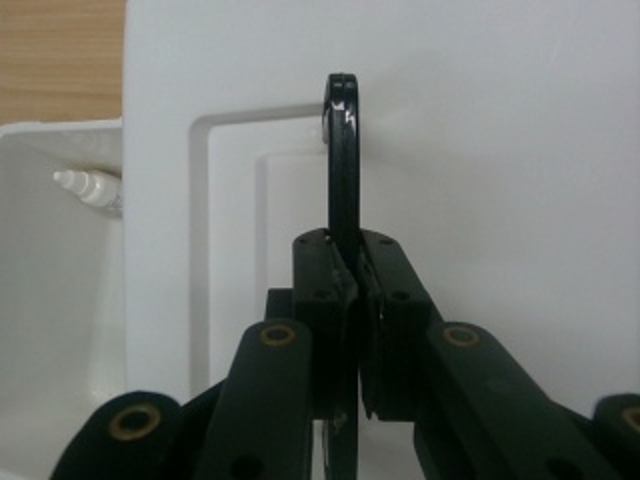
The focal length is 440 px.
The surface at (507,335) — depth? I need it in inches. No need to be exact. 4
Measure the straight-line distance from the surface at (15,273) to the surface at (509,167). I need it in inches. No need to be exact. 14
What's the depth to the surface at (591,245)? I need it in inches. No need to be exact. 4
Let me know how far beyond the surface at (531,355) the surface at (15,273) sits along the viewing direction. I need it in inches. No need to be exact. 9
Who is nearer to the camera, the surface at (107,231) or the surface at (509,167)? surface at (509,167)
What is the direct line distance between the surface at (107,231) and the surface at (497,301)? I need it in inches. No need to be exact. 15
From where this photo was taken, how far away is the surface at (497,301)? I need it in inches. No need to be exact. 4
